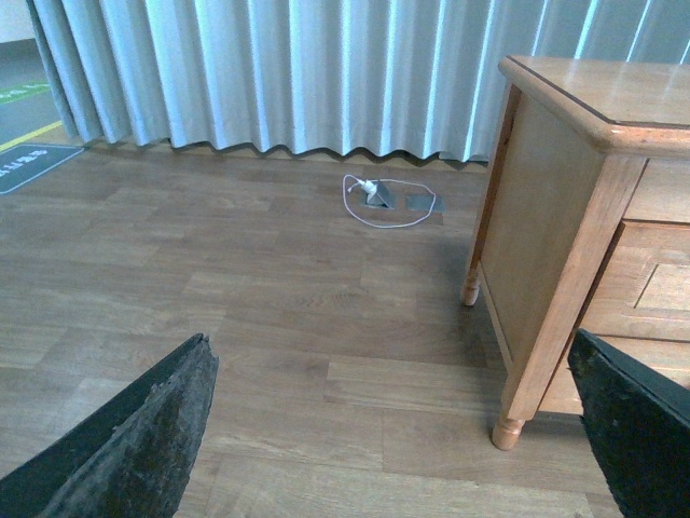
The drawer near (662, 193) — how far ahead of the fingertips along the approach axis, in cm? Leave out the unit.
30.8
Sideways move to line up with the drawer near (662, 193), please. Report lengths in cm. Leave out the unit. Count right as positive.
+29.4
